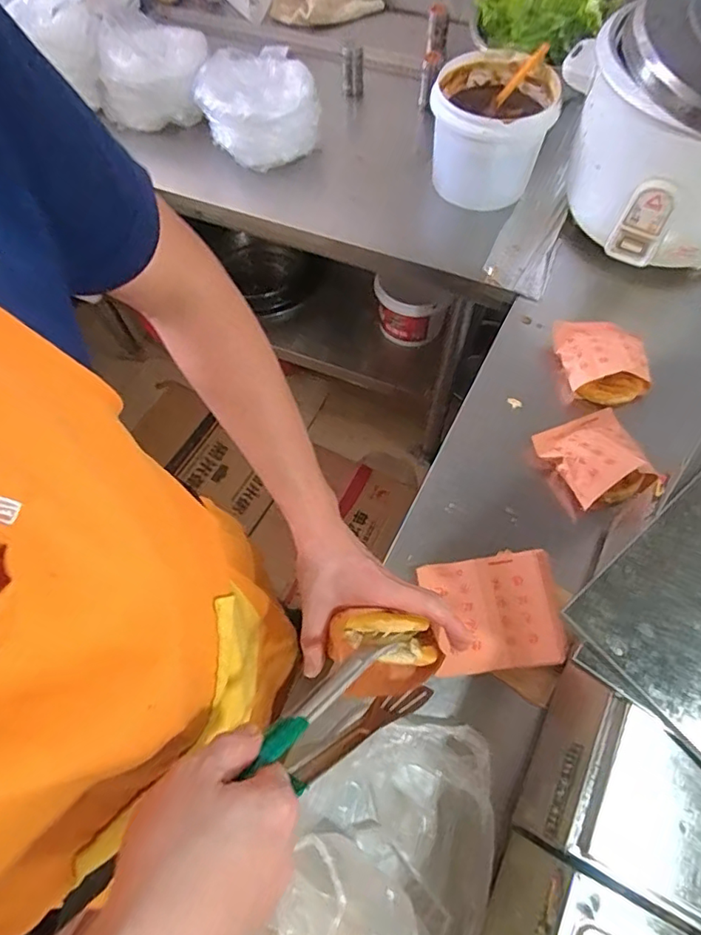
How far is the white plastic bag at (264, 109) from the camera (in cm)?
89.5
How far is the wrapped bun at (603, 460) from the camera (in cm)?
68.4
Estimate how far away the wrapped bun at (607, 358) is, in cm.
75.0
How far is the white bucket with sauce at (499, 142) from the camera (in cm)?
82.6
